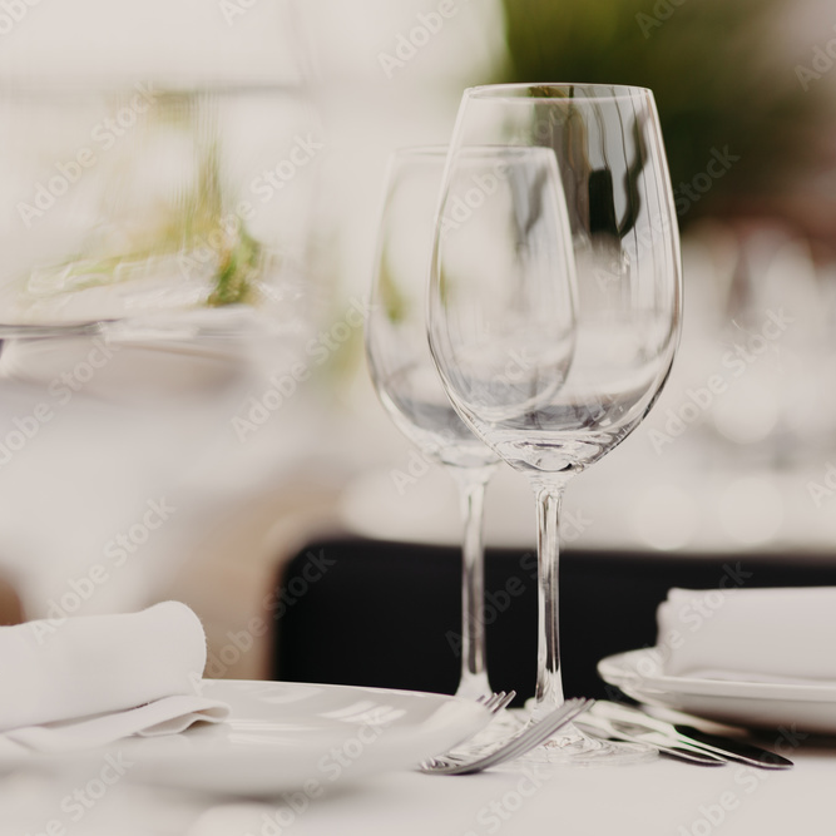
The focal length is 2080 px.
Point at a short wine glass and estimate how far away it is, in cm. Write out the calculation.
Position in the image: (558, 305)
Edges: (553, 84), (558, 761)
Apparent size = √((558 − 553)² + (761 − 84)²) = 677 px
Real size ≈ 22.9 cm
Depth = focal length × real size / apparent size = 2080 × 22.9 / 677 = 70.4 cm
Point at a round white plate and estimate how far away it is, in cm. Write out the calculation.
Position in the image: (292, 740)
Edges: (18, 766), (488, 717)
Apparent size = √((488 − 18)² + (766 − 717)²) = 473 px
Real size ≈ 14.5 cm
Depth = focal length × real size / apparent size = 2080 × 14.5 / 473 = 63.8 cm
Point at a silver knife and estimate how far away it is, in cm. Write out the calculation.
Position in the image: (693, 737)
Edges: (588, 710), (791, 767)
Apparent size = √((791 − 588)² + (767 − 710)²) = 211 px
Real size ≈ 7.2 cm
Depth = focal length × real size / apparent size = 2080 × 7.2 / 211 = 71.0 cm
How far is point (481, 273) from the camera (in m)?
0.703
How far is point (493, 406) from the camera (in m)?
0.707
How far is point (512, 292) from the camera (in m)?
0.694
